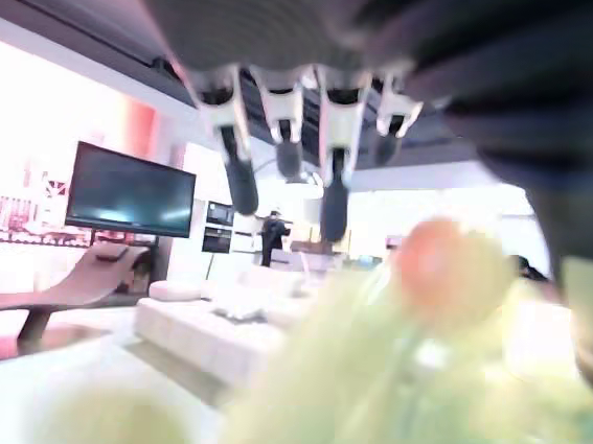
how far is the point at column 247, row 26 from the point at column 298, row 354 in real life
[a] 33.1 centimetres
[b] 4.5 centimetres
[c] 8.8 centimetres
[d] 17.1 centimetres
c
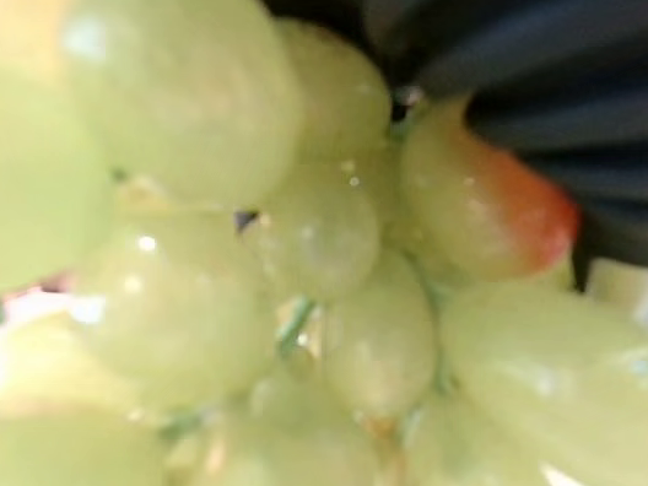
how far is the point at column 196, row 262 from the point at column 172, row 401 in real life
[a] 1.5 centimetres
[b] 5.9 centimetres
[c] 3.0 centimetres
c
